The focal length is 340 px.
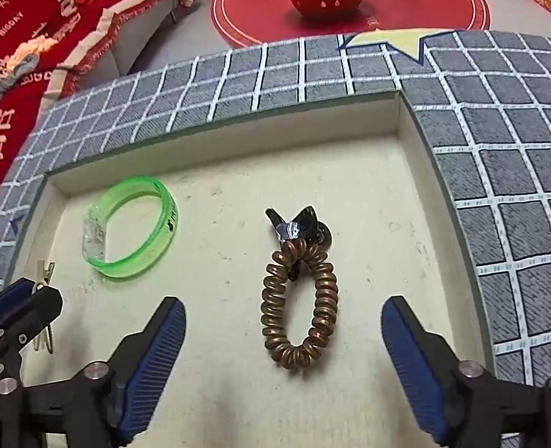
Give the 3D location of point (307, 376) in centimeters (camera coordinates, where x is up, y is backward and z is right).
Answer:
(-7.2, -14.7, 1.5)

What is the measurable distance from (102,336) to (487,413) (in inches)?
7.94

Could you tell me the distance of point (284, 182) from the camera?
0.210 metres

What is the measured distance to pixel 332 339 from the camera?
6.05 inches

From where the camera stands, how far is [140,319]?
183 millimetres

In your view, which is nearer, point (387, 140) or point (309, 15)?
point (387, 140)

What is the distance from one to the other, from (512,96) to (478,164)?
3.59 inches

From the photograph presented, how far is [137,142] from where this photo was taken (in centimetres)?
22.5

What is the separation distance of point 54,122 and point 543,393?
50.8 cm

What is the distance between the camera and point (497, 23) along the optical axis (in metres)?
1.157

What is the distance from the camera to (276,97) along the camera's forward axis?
26.3 centimetres

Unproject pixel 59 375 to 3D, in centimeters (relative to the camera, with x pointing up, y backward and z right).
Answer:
(-10.1, -17.4, -14.4)

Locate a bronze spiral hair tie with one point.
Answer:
(298, 308)

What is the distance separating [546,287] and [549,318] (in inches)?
0.68

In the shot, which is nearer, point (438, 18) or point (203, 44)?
point (438, 18)

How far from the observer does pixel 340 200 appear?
0.194 meters

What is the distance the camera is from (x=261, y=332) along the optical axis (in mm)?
163
